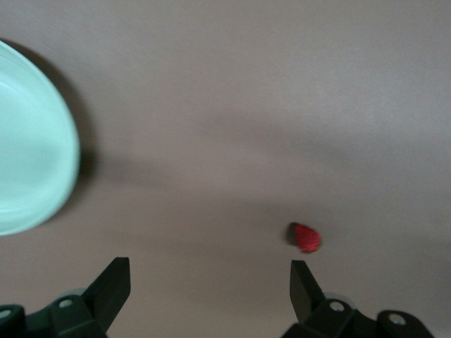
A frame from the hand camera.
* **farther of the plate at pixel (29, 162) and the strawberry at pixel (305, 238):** The strawberry
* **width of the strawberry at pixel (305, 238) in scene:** 3.1 centimeters
